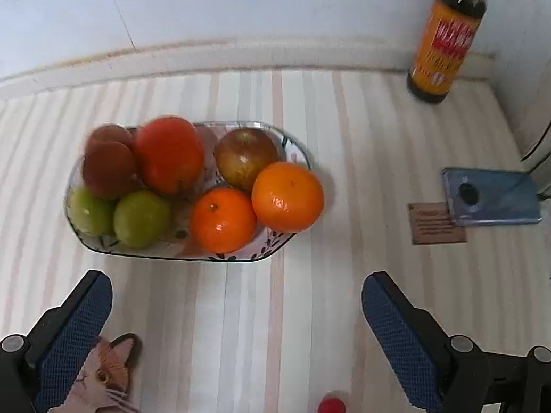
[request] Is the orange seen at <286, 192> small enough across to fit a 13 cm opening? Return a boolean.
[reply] true
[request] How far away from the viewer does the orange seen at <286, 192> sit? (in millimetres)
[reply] around 269 mm
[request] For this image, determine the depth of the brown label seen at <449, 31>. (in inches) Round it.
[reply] around 11 in
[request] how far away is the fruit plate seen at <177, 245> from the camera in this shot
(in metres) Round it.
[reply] around 0.32 m
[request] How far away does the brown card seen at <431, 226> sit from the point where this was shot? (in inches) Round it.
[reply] around 12 in
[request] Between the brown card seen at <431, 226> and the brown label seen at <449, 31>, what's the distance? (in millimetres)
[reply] around 218 mm
